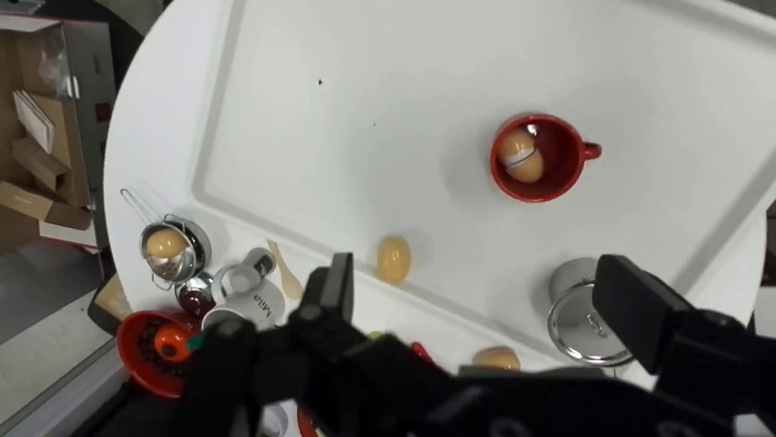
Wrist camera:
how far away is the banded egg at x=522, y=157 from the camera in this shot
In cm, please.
Roughly 48.6 cm.
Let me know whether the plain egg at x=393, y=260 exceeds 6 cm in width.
no
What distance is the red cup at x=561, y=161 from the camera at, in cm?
Looks like 48.1 cm.
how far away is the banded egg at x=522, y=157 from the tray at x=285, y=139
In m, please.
Straight line: 0.305 m.
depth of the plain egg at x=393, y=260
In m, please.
0.570 m or so.
